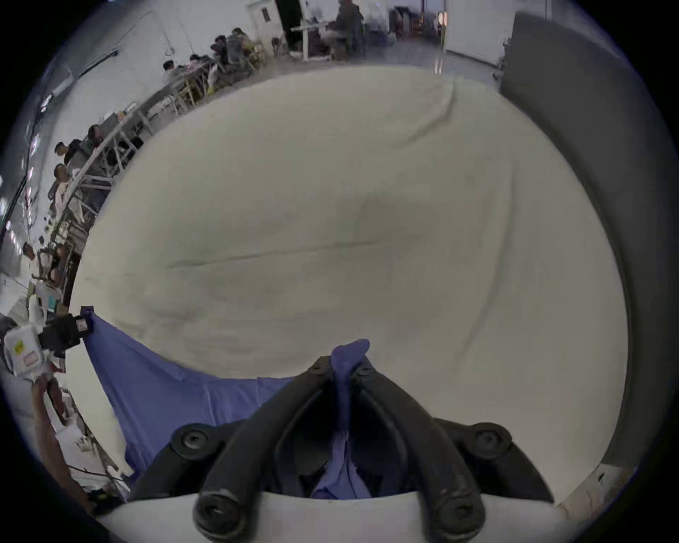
### If you measured from the camera, would point 288,163 or point 282,336 be closer?
Point 282,336.

### If you measured from the camera, would point 462,213 or point 323,118 be closer?
Point 462,213.

### If you measured from the camera, would point 193,145 or point 408,119 be closer?
Point 408,119.

### Please report the distance between the lens and point 502,202. No need to be exact.
24 centimetres.

### Not the pixel distance, the real one: how far is point 502,202 from point 462,213? No need to be exact.
10 centimetres.

### Distance between point 288,163 and point 282,336 please
No need to be exact.
28 centimetres.

### What's the 3D distance point 408,119 to point 193,145? No need to be exact.
61 centimetres.

